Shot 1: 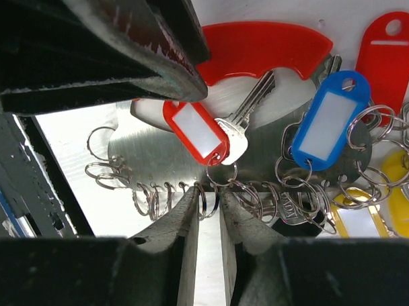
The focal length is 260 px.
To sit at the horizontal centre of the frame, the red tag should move left.
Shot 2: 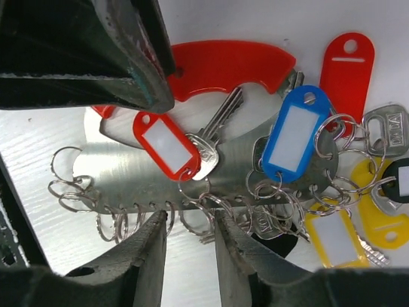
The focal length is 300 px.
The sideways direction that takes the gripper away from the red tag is left.
